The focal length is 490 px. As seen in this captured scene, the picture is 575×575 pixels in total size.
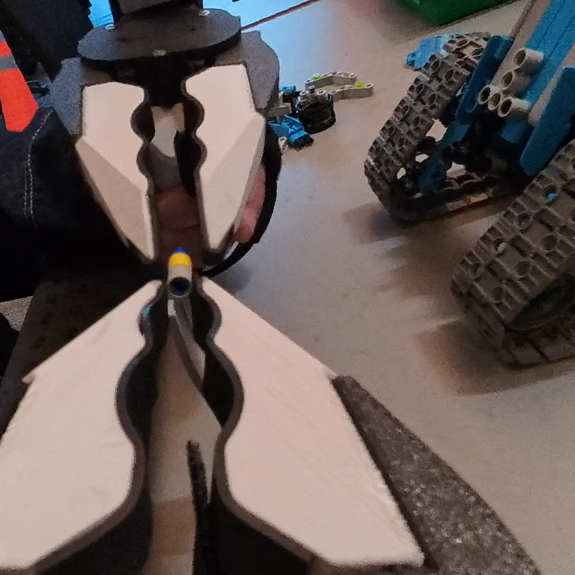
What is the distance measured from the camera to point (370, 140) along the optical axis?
1.342 ft

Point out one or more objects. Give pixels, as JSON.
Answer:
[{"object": "thin grey strip", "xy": [187, 338]}]

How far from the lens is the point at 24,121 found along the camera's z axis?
2237 mm

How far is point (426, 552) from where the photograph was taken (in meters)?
0.067

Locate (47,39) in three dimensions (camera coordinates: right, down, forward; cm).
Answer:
(-54.6, -55.1, 106.4)

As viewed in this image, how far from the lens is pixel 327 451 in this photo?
8.0 cm

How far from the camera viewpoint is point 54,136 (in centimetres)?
32.0

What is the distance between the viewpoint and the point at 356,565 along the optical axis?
0.063m

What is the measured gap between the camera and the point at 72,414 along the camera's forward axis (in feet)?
0.258

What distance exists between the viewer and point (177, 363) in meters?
0.272

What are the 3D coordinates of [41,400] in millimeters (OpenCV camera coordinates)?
(-45, 21, 81)
